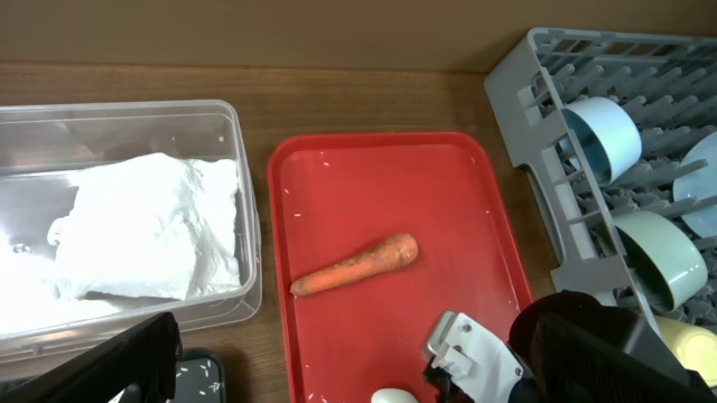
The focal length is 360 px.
Input: Say how far the tool tip is from the carrot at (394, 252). I need it in centimetres. Reply in plain English.
Output: Around 30.5 centimetres, I'd say.
